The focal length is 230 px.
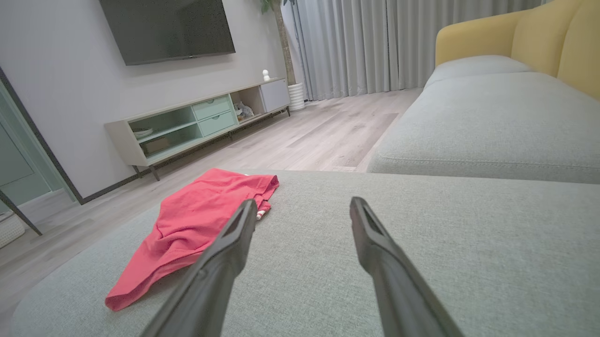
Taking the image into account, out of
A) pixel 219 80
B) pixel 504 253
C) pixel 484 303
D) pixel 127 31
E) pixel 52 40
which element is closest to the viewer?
pixel 484 303

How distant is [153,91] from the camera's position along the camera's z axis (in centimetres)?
201.5

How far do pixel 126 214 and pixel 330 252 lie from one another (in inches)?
63.16

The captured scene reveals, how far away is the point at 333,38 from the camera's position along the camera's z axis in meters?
3.32

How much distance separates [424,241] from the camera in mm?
232

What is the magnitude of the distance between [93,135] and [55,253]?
0.96 m

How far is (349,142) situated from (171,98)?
1.72 metres

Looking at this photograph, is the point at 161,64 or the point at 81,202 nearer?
the point at 81,202

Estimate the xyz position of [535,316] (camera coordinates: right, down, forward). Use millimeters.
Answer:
(163, 90, 151)

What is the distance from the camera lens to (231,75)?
8.789ft

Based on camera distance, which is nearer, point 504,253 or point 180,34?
point 504,253

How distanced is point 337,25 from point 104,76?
2.91 meters

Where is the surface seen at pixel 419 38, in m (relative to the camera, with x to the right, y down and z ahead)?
(1.484, -1.870, 2.825)

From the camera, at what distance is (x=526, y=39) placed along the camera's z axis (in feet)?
4.72

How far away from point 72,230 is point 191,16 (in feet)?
6.76

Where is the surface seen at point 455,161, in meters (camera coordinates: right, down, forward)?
(0.325, -0.054, 0.479)

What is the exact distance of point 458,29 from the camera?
203.9cm

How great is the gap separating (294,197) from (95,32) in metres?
2.28

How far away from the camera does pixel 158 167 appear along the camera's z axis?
218.5 centimetres

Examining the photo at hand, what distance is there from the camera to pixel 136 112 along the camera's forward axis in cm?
192.5

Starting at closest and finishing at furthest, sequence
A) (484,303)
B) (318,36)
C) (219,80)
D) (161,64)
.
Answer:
(484,303), (161,64), (219,80), (318,36)

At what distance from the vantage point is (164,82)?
6.817 feet

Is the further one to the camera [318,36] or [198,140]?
[318,36]
